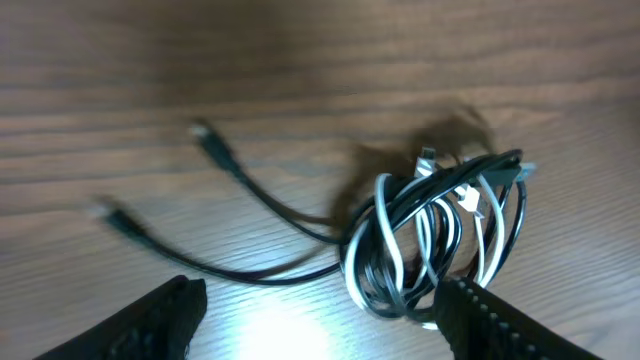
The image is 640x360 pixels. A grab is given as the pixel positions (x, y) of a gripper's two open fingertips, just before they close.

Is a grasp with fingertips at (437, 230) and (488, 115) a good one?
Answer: Yes

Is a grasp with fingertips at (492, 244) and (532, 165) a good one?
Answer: No

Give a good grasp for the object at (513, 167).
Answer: [[445, 215], [489, 130]]

